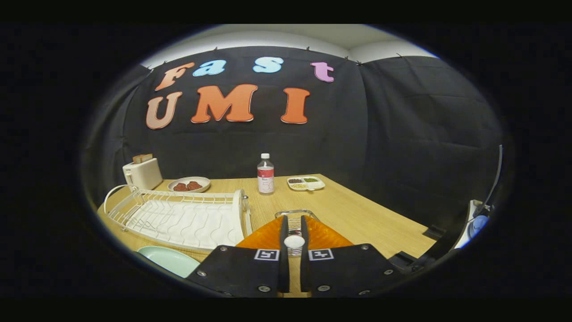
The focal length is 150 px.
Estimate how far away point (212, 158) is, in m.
0.709
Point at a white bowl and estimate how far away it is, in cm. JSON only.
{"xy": [188, 184], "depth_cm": 55.5}
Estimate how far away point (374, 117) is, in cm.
81.7
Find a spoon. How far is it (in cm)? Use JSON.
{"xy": [294, 242], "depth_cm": 9.0}
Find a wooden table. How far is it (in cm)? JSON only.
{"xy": [357, 209], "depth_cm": 42.7}
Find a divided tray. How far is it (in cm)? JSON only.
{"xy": [305, 183], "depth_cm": 64.2}
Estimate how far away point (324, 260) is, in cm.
6.3
